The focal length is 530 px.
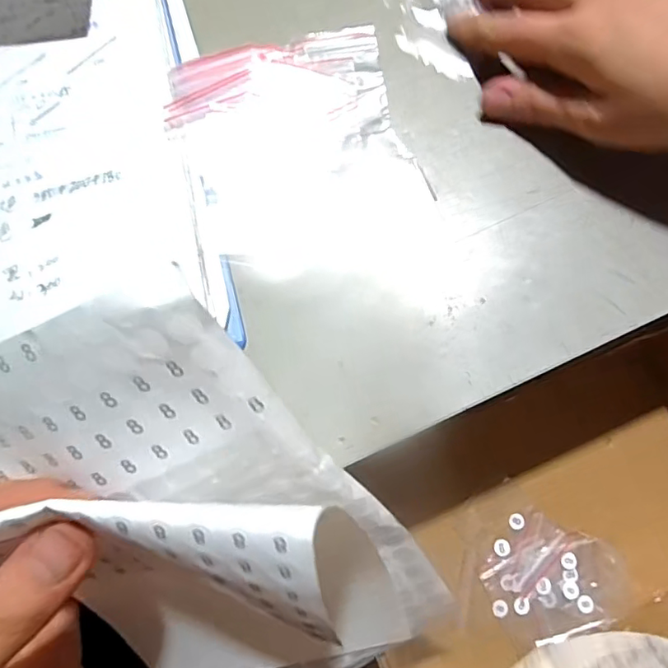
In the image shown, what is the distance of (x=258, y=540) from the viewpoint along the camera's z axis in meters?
0.15

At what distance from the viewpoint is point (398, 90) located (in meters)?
0.29

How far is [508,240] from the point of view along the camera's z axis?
260mm

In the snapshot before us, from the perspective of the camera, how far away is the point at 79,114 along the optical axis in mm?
301

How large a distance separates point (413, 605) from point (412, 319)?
0.447ft

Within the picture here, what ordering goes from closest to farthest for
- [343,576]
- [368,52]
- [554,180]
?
1. [343,576]
2. [554,180]
3. [368,52]

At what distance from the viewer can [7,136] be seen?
0.30m

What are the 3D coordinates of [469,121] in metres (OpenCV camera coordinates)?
(0.077, -0.119, 0.278)

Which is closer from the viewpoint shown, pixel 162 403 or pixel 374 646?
pixel 162 403

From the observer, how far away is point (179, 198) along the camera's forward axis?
281 millimetres

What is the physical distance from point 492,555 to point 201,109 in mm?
327

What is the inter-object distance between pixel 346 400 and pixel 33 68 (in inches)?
10.16

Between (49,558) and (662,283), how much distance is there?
0.27m

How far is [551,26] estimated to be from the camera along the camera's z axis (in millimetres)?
227

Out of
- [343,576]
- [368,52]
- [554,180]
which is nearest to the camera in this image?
[343,576]

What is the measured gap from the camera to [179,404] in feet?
0.56

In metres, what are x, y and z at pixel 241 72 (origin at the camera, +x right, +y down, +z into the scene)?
(-0.047, -0.143, 0.285)

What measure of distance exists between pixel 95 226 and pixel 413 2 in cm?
22.2

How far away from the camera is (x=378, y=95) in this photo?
28.6 centimetres

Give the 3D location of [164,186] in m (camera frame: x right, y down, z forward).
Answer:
(-0.085, -0.078, 0.283)

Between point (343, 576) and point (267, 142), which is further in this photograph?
point (267, 142)

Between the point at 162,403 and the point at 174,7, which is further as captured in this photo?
the point at 174,7

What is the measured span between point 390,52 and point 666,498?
342 millimetres
